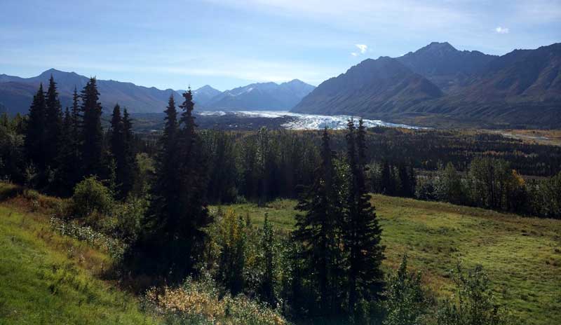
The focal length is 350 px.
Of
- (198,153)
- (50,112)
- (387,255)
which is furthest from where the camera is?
(50,112)

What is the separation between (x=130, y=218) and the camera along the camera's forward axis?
3116cm

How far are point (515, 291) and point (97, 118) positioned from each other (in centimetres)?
5428

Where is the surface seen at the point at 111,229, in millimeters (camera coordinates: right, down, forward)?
(-14705, 5815, 30266)

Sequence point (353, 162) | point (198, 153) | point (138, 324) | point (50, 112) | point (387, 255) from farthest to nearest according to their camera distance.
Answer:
point (50, 112), point (387, 255), point (198, 153), point (353, 162), point (138, 324)

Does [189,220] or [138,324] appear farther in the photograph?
[189,220]

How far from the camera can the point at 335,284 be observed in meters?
28.0

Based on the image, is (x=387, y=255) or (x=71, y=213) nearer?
(x=71, y=213)

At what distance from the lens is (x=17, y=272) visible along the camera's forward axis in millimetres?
14203

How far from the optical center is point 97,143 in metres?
48.9

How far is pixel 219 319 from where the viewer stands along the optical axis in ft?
57.2

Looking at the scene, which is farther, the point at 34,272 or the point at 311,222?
the point at 311,222

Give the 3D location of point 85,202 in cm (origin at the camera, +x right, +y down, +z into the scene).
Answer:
(-1754, 356, 3131)

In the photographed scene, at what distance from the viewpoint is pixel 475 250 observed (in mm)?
46562

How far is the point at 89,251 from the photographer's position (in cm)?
2273

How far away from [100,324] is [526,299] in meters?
34.8

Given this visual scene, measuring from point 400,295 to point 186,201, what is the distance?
1897cm

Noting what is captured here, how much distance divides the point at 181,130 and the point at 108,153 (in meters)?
25.5

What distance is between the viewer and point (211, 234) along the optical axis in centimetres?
3353

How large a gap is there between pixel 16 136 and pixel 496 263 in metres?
70.8

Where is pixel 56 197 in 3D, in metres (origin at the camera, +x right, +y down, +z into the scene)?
(-23.00, 3.64, 35.78)

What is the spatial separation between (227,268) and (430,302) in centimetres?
1638

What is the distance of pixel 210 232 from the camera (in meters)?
33.9
